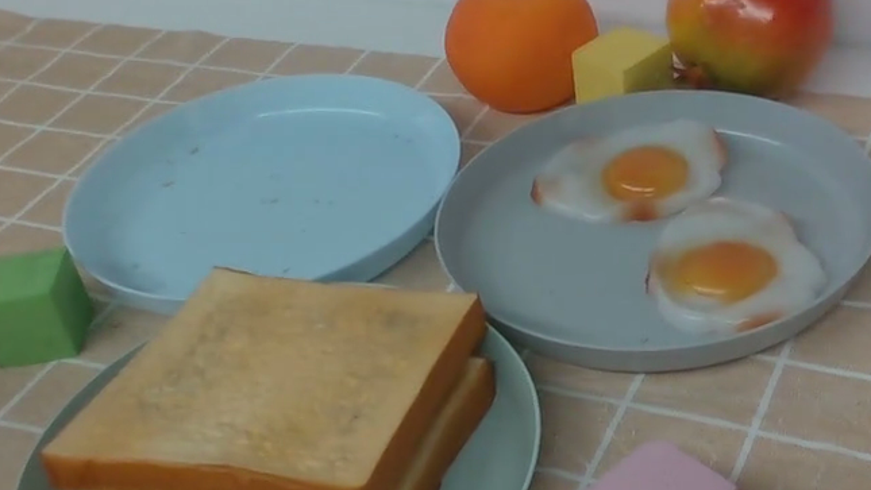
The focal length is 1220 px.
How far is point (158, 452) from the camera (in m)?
0.396
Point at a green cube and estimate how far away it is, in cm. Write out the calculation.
Position in the image: (31, 309)
Opposite edges: (23, 254), (38, 362)
Apparent size = √((38 − 23)² + (362 − 254)²) = 109 px
True size ≈ 4.6 cm
Distance from the camera = focal length × true size ÷ apparent size = 1220 × 4.6 ÷ 109 = 51.5 cm
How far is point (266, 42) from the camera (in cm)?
72.1
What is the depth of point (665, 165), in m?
0.550
